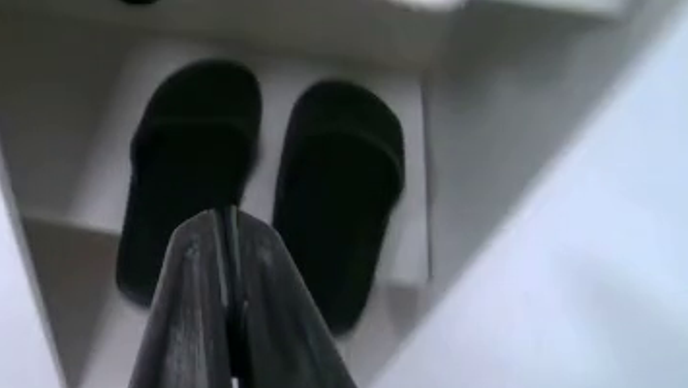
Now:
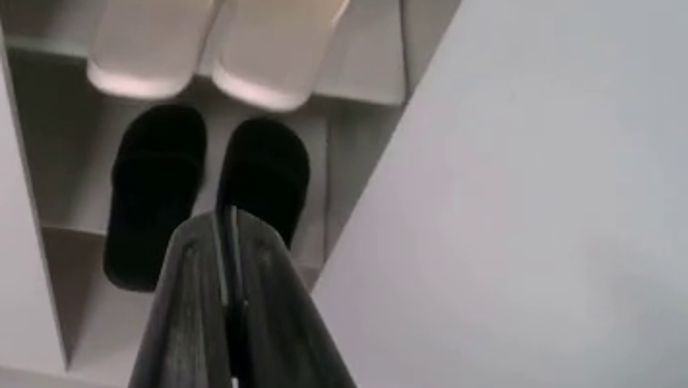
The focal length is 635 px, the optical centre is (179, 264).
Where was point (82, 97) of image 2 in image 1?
[94, 56]
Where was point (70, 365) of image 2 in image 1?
out of view
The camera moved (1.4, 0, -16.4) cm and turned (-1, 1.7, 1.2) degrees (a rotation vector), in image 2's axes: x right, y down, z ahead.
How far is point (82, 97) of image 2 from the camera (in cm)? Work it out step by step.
Same point in image 1: (94, 56)
Lens distortion: small
Corrected for the turn = (94, 56) rotated by (1, -1.7, -1.2) degrees = (70, 45)
Disparity in y = 45 - 97 = -52 px
Pixels from centre = 45 - 264 = -219 px
Depth = (focal length × move down - pixels from centre × move ahead) / disparity = (635 × 0 - (-219) × (-16.4)) / (-52) = (0 - 3591.6) / (-52) = -3591.6 / (-52) = 69.1 cm
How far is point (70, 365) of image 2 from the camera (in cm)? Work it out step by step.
Same point in image 1: out of view, so can't triangulate
Depth ≈ 77.4 cm
